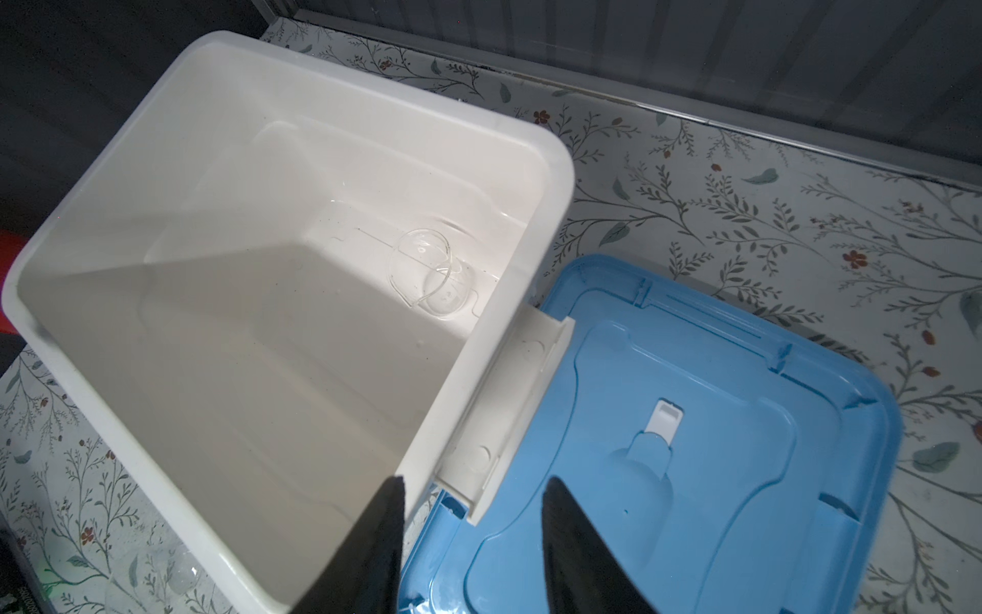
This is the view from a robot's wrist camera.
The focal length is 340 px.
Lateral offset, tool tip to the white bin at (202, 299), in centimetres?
25.9 centimetres left
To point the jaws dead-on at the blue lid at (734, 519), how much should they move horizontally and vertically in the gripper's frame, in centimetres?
18.4 centimetres right / 14.8 centimetres down
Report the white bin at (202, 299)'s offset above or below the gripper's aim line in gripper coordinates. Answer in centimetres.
6.3 centimetres down
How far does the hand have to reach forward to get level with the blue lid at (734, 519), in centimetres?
8.5 centimetres
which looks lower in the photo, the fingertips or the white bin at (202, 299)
the fingertips
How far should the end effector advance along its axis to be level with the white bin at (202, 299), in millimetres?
240 millimetres
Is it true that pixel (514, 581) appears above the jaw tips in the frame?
no
